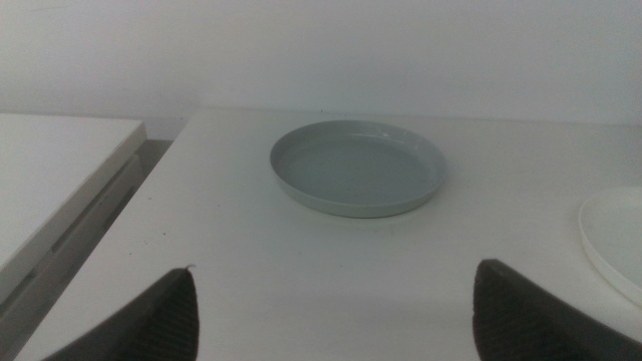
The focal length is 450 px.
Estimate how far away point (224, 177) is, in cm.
46.5
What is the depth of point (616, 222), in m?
0.42
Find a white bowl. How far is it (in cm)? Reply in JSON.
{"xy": [613, 239], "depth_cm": 39.4}
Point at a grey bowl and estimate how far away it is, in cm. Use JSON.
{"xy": [358, 166], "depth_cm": 48.6}
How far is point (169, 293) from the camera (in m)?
0.10
